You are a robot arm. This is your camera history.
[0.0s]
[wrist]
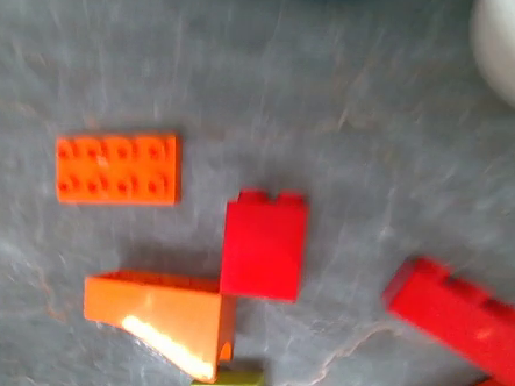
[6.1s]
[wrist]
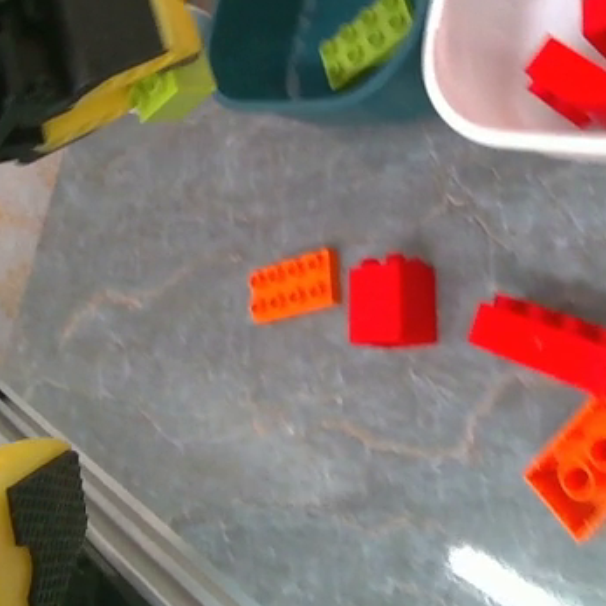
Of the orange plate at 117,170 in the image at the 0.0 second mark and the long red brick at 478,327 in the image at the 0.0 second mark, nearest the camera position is the long red brick.
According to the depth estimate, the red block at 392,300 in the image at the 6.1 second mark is 320 mm from the camera.
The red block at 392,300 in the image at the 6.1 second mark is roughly 43 mm across.
